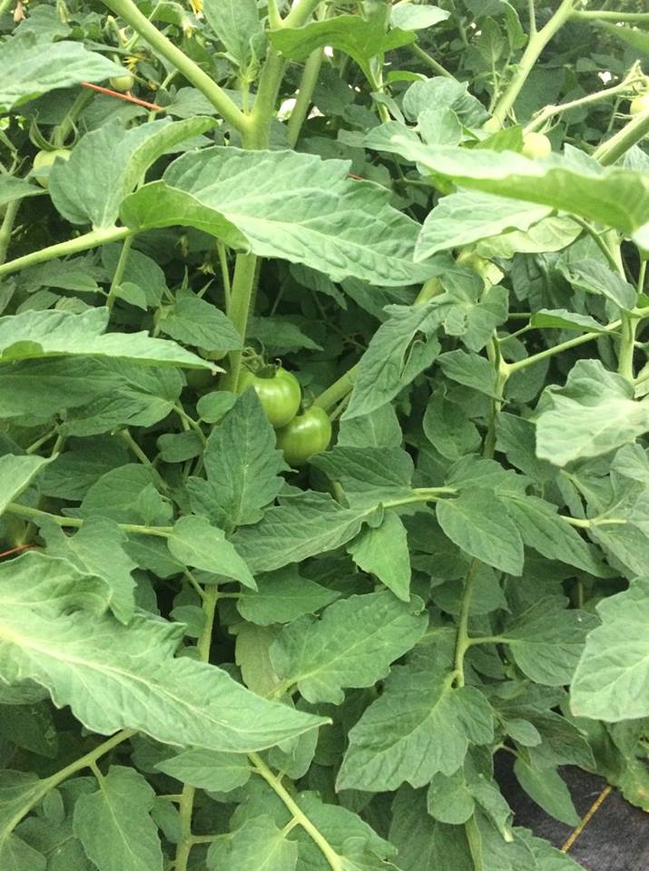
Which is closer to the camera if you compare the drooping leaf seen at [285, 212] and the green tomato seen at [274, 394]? the drooping leaf
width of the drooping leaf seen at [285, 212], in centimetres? 5.8 centimetres
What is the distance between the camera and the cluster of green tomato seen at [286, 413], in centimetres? 79.8 centimetres
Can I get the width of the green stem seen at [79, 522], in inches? 0.2 inches
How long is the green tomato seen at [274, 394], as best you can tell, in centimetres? 4.7 centimetres
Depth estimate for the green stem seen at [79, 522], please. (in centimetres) 68.9 centimetres
